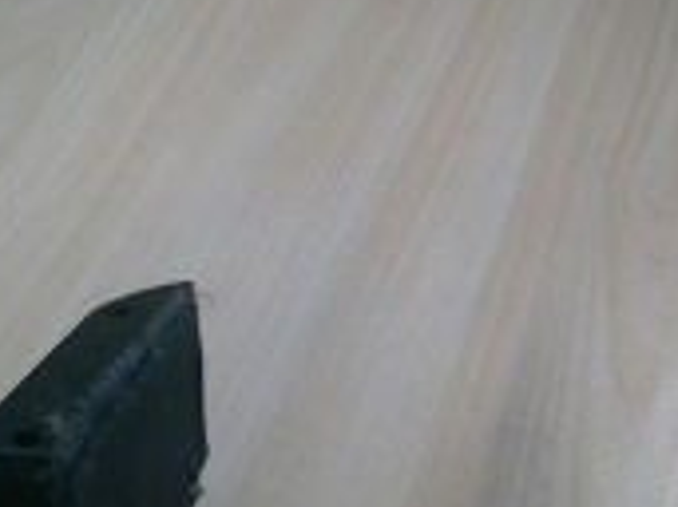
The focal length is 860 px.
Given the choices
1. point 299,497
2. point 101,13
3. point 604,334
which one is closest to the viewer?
point 299,497

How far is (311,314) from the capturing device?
0.183 metres

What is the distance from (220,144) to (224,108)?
0.48 inches

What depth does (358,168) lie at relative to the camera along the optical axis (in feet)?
0.681

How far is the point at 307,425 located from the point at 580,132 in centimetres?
10.5

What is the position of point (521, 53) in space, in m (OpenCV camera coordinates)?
(0.050, -0.055, 0.233)

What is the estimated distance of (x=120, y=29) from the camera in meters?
0.238

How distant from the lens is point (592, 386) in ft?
0.564

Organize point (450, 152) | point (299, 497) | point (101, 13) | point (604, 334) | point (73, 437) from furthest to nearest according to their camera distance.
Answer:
point (101, 13) > point (450, 152) > point (604, 334) > point (299, 497) > point (73, 437)

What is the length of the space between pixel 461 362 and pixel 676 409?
1.75 inches

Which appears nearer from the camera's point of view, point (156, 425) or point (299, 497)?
point (156, 425)

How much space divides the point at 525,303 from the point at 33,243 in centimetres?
10.8

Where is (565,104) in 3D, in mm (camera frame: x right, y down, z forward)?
(59, -39, 222)

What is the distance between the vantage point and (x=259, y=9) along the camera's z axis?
0.798ft

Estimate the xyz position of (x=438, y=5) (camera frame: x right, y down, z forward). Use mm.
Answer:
(29, -70, 245)

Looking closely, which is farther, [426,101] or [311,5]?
[311,5]

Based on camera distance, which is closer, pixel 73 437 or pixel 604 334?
pixel 73 437

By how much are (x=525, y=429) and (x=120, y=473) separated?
106mm

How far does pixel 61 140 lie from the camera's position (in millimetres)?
214

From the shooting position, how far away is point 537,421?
16.8 cm

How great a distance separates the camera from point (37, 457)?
0.222 feet

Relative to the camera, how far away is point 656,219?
198 mm
